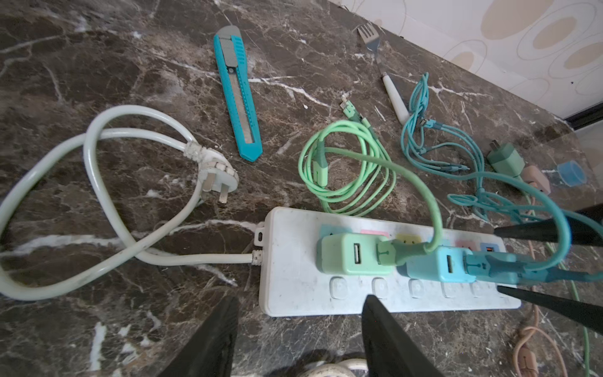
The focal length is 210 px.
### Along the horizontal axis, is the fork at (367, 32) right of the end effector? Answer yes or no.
yes

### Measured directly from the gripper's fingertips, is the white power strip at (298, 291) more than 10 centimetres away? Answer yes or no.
no

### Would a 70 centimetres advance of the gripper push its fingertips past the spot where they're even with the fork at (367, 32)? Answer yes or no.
yes

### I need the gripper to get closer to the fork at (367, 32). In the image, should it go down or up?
up

